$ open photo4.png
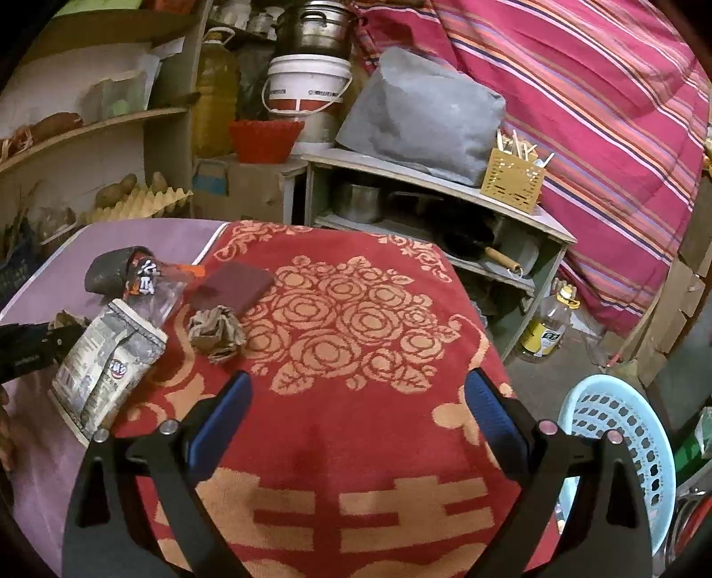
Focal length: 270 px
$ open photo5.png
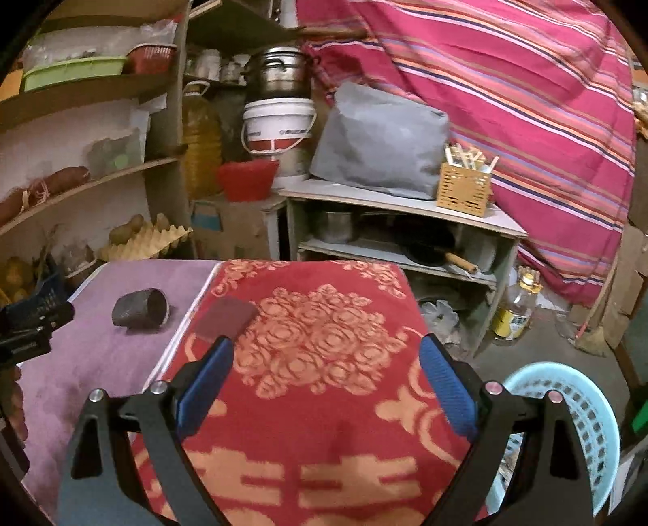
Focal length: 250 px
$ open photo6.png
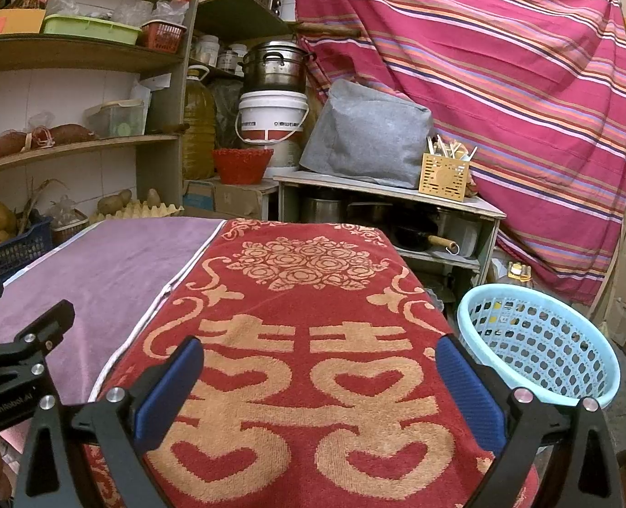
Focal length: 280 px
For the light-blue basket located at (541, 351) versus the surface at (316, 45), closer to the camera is the light-blue basket located at (541, 351).
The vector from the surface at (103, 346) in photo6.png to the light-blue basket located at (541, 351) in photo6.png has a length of 59.5 centimetres.
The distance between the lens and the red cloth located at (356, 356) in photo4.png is 23.0 centimetres.
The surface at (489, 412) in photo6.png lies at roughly 6.2 centimetres from the camera.
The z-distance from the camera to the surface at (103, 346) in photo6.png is 21.5 centimetres.
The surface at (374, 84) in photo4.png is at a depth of 66.5 centimetres.
